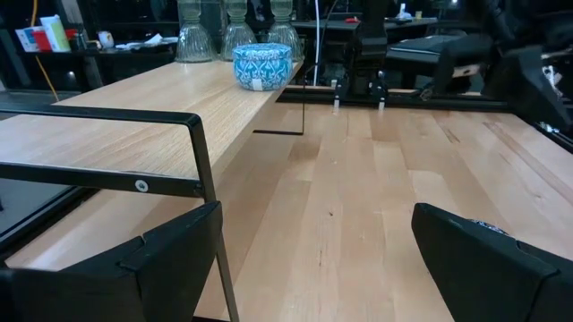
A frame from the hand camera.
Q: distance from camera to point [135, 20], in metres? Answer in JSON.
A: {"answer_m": 2.477}
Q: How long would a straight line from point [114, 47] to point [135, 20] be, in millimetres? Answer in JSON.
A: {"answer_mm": 381}
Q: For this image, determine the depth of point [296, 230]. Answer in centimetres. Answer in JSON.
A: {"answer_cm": 33.7}
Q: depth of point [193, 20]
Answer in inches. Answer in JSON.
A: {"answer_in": 18.1}
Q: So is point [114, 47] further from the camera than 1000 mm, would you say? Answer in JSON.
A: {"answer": true}
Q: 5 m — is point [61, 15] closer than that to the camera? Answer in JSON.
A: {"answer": true}
